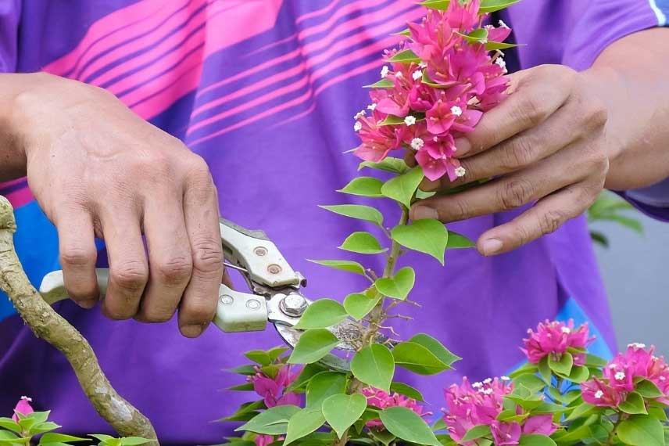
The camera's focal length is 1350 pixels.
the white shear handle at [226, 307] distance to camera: 0.763 metres
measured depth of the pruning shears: 0.766 metres
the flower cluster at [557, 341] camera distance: 0.836 metres
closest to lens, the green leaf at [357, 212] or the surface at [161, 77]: the green leaf at [357, 212]
